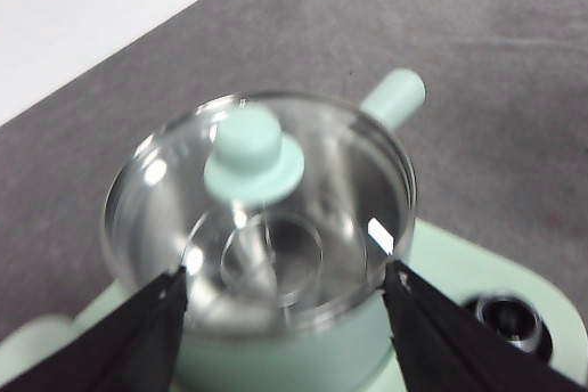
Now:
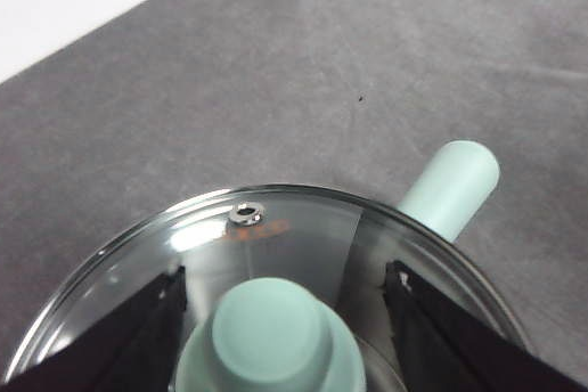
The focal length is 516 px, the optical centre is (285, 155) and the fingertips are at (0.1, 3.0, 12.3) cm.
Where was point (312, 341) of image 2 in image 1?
[272, 138]
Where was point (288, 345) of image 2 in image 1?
[259, 139]
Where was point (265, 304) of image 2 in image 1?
[247, 123]
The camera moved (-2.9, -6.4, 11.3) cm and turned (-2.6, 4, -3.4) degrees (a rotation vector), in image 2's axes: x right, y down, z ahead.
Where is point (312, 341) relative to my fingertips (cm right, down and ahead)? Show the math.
Match in image 1: (272, 138)
Lens distortion: small
Without the rotation = (272, 138) rotated by (2.6, -4, 3.4) degrees = (238, 113)
Parallax in y = 113 - 341 = -228 px
Pixels from centre = 113 - 155 = -42 px
Depth = (focal length * move down - pixels from centre * move ahead) / parallax = (516 * (-6.4) - (-42) * 11.3) / (-228) = (-3302.4 - (-474.6)) / (-228) = -2827.8 / (-228) = 12.4 cm
Right of the camera = (x - centre x) * depth / focal length = (312 - 285) * 12.4 / 516 = 0.6 cm
Down from the camera = (y - centre y) * depth / focal length = (341 - 155) * 12.4 / 516 = 4.5 cm
Offset = (right, down, depth) - fingertips = (0.6, 4.5, 12.4) - (0.1, 3.0, 12.3) = (0.5, 1.5, 0.1) cm
Would closing now pinch that exact spot? maybe
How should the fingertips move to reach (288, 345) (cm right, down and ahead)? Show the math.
Match in image 1: (259, 139)
Lens distortion: small
Without the rotation = (259, 139) rotated by (2.6, -4, 3.4) degrees = (224, 113)
Parallax in y = 113 - 345 = -232 px
Pixels from centre = 113 - 155 = -42 px
Depth = (focal length * move down - pixels from centre * move ahead) / parallax = (516 * (-6.4) - (-42) * 11.3) / (-232) = (-3302.4 - (-474.6)) / (-232) = -2827.8 / (-232) = 12.2 cm
Right of the camera = (x - centre x) * depth / focal length = (288 - 285) * 12.2 / 516 = 0.1 cm
Down from the camera = (y - centre y) * depth / focal length = (345 - 155) * 12.2 / 516 = 4.5 cm
Offset = (right, down, depth) - fingertips = (0.1, 4.5, 12.2) - (0.1, 3.0, 12.3) = (0.0, 1.5, -0.1) cm
Would closing now pinch that exact spot? maybe
